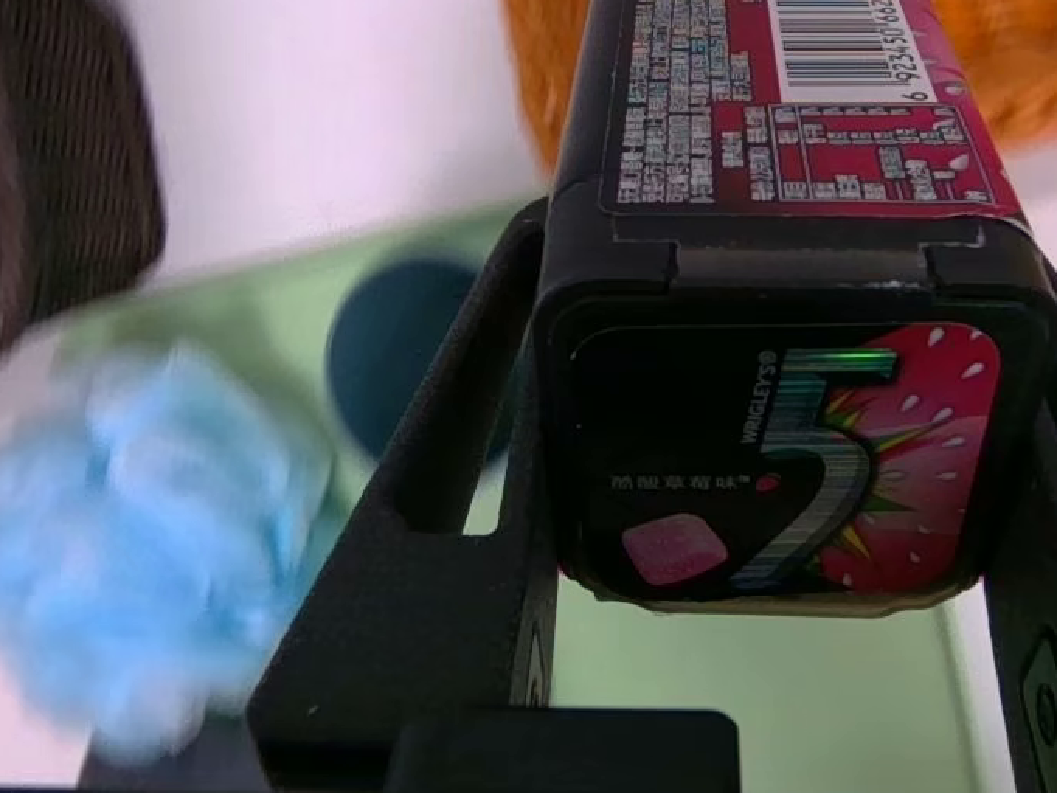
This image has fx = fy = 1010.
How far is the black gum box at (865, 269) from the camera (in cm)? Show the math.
Physical span ~ 4.3 cm
Edges: (543, 263), (1046, 273)
Span in pixels = sqrt((1046 - 543)**2 + (273 - 263)**2) = 503 px
Distance = focal length * physical span / span in pixels = 1010 * 4.3 / 503 = 8.6 cm
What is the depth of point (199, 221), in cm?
45.5
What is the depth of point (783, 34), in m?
0.115
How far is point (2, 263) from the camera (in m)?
0.356
